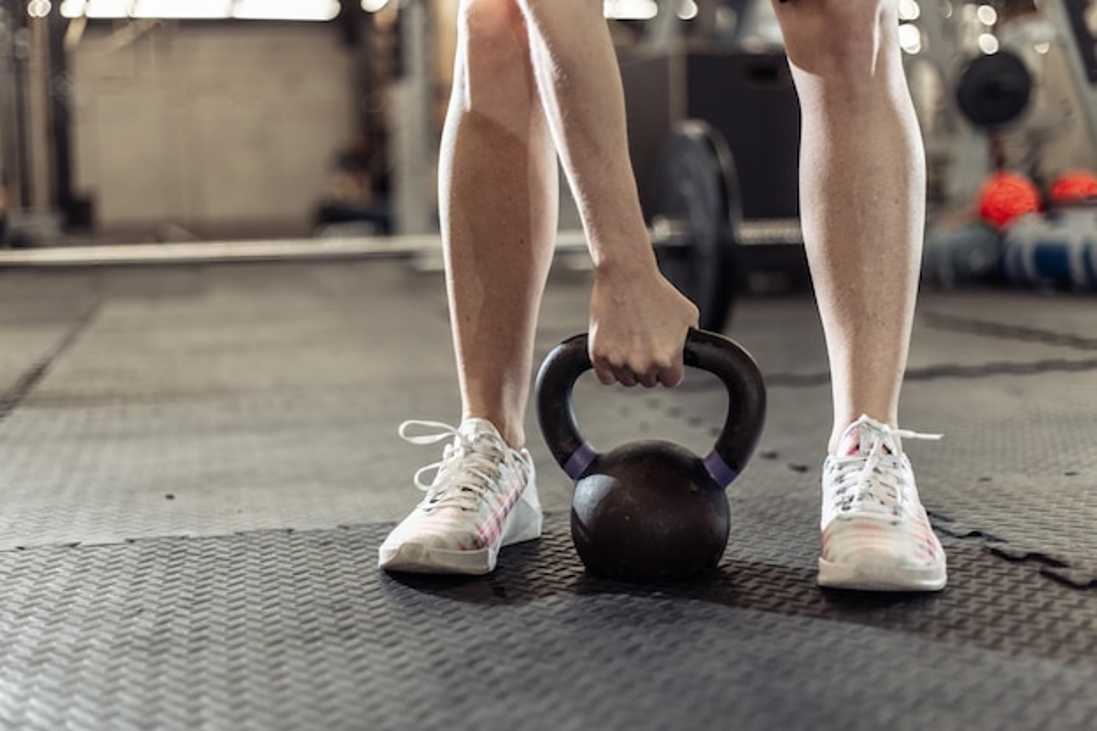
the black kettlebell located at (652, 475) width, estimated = 0.6 feet
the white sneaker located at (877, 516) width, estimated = 0.3 feet
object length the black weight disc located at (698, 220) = 1.3 feet
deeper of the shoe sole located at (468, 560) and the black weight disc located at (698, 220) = the black weight disc
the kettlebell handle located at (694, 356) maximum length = 0.7 feet
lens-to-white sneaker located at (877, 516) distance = 6.0 feet
